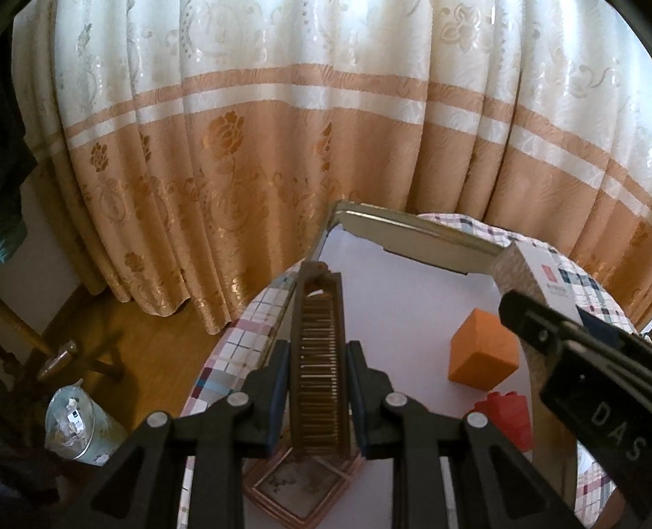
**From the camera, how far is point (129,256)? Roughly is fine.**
0.66 metres.

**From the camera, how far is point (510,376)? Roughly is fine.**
0.16 metres.

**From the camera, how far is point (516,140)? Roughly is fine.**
0.28 metres.

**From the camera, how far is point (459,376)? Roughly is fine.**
0.16 metres.

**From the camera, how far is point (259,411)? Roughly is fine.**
0.07 metres.

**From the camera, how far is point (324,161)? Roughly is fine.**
0.37 metres.

